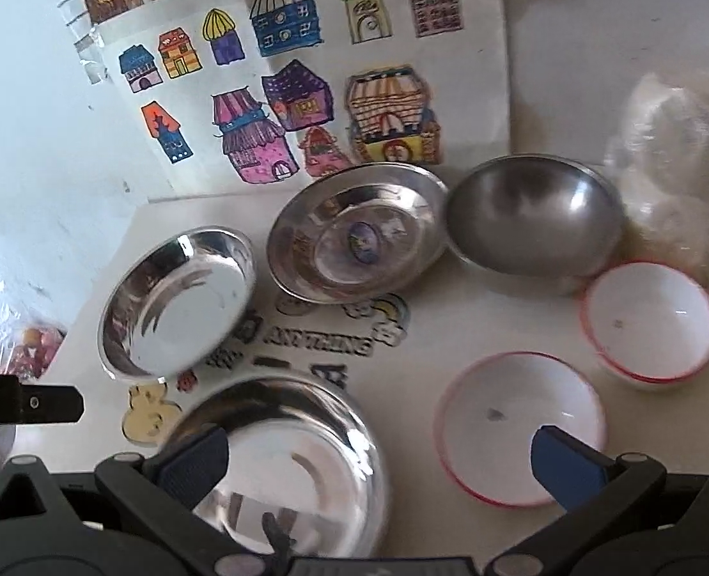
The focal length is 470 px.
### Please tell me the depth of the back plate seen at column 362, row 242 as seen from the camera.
Roughly 42.4 centimetres from the viewpoint.

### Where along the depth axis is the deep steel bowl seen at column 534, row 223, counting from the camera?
Roughly 33.5 centimetres from the viewpoint.

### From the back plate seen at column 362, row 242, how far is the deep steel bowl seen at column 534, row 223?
Close to 15.6 centimetres.

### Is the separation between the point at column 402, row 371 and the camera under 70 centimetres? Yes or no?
yes

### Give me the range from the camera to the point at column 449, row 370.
I'd say 32.7 centimetres.

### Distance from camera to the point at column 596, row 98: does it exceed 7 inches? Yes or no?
yes

